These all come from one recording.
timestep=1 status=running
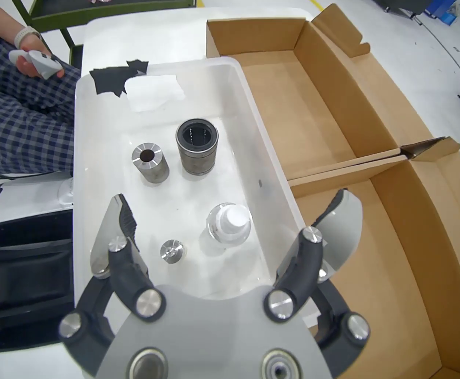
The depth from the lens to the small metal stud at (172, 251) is 18.8 cm.
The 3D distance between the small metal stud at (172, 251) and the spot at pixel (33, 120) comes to 48.4 cm.
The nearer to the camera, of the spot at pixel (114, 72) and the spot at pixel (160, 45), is the spot at pixel (114, 72).
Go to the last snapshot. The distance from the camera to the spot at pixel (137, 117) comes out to 25.8 cm.
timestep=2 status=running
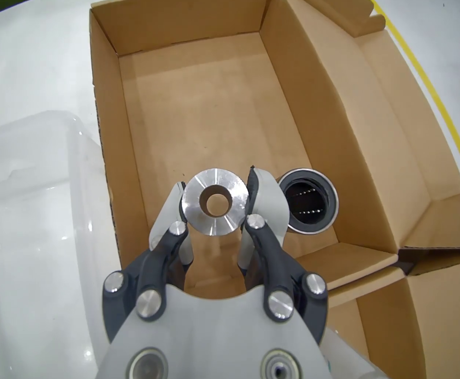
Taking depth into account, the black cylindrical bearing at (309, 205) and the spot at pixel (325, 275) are 5.8 cm apart.
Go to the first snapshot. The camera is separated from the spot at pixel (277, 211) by 19.4 cm.
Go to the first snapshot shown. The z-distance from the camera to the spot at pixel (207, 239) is 24.3 cm.
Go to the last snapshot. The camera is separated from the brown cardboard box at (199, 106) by 21.5 cm.
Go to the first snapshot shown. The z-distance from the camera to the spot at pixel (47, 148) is 35.8 cm.
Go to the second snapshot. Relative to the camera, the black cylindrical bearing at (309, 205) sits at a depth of 15.1 cm.
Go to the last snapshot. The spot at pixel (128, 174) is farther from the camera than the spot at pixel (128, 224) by 2.2 cm.
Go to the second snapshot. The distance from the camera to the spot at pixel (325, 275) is 14.5 cm.
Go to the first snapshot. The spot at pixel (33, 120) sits 35.4 cm from the camera.
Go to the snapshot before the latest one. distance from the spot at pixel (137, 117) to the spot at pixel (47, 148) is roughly 29.1 cm
